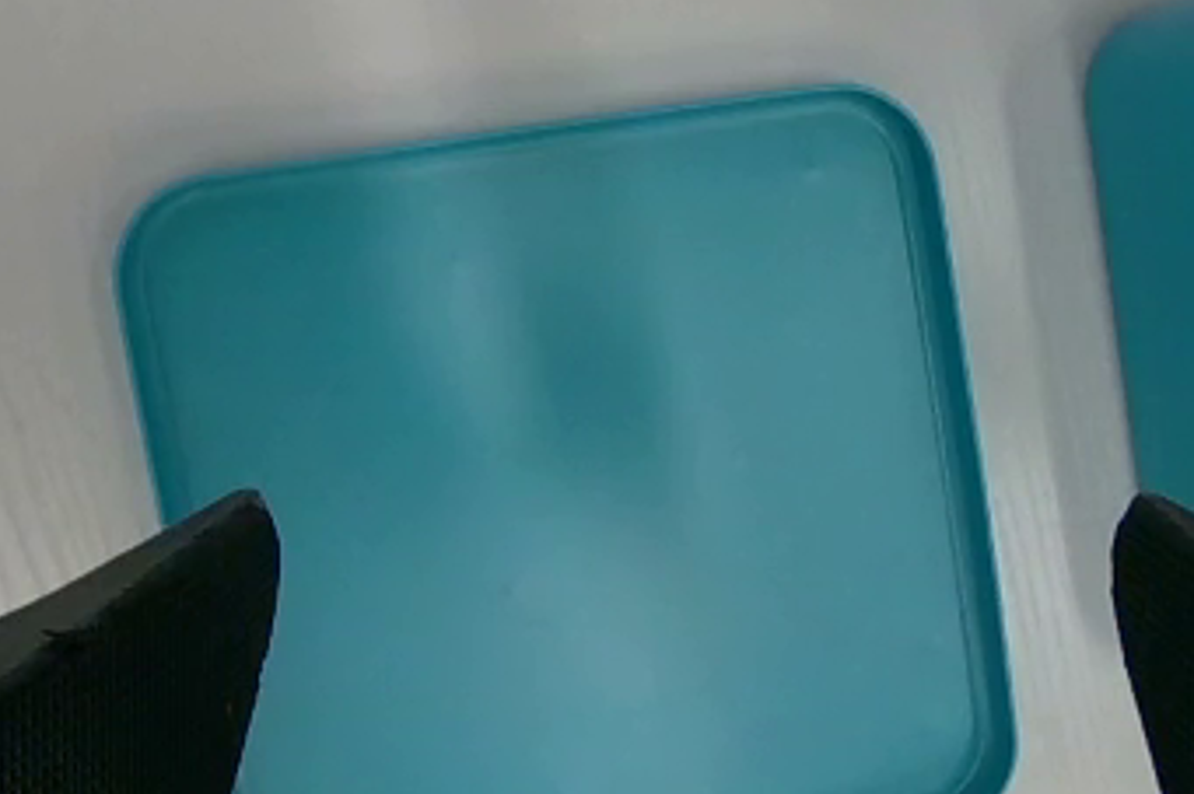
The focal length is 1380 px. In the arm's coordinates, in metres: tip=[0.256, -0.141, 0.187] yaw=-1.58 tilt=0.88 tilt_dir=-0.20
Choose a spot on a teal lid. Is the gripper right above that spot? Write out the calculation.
Teal lid: pixel (565, 428)
Going straight down, the gripper lands at: (537, 432)
Gap right in the image ~ 0.007 m
Gap up in the image ~ 0.001 m
Image right, in the arm's axes = (cos(yaw), sin(yaw)) = (cos(-1.58), sin(-1.58)) = (-0.009, -1.000)
Image up, in the arm's axes = (-sin(yaw), cos(yaw)) = (1.000, -0.009)
Move = gap right * image right + gap up * image up = 0.007 * (-0.009, -1.000) + 0.001 * (1.000, -0.009) = (0.001, -0.007) m
Goal = tip + move = (0.256, -0.141) + (0.001, -0.007) = (0.257, -0.148) m
Distance to move = sqrt(0.001**2 + (-0.007)**2) = 0.007 m
Lined up (within 0.02 m)? 0.007 < 0.02, so yes
